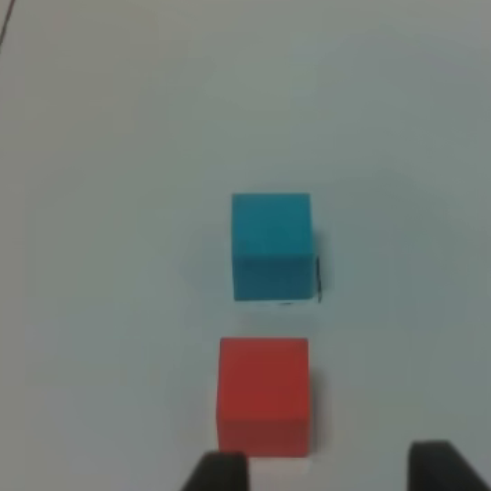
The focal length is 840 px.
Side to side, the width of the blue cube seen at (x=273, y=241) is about 4.0 cm.
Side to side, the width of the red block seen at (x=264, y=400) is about 4.0 cm.
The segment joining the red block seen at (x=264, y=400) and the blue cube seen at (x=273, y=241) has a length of 8.9 cm.
